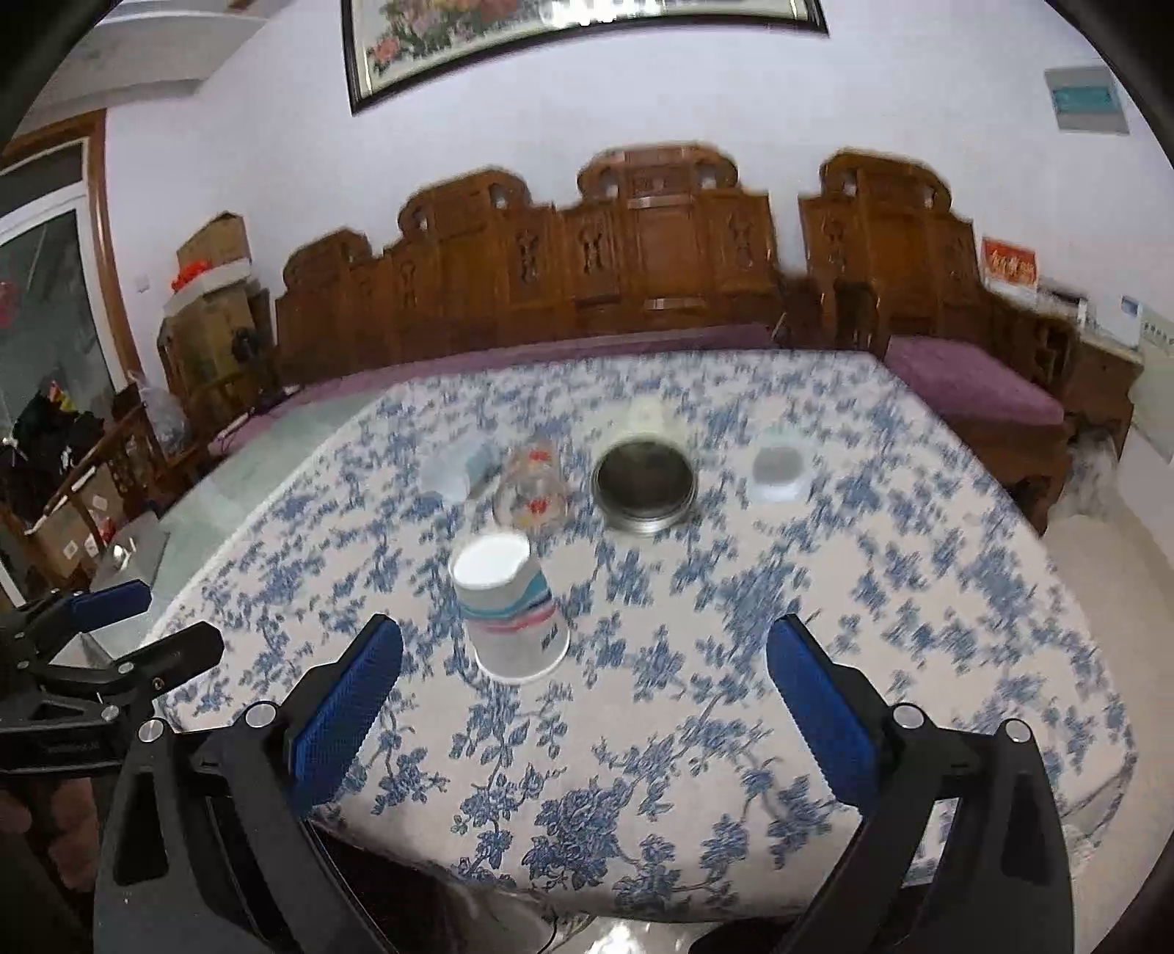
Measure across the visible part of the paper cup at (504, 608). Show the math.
Physical size ≈ 5.9 cm
Endpoints: (464, 627), (549, 588)
Size in pixels = √((549 − 464)² + (627 − 588)²) = 94 px
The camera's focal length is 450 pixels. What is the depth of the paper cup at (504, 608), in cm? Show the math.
Depth = focal length × physical size / size in pixels = 450 × 5.9 / 94 = 28.2 cm
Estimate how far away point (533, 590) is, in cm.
26.7
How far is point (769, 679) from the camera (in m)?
0.254
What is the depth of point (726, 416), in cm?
56.8
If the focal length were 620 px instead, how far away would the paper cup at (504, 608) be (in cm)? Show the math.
Depth = focal length × physical size / size in pixels = 620 × 5.9 / 94 = 38.9 cm
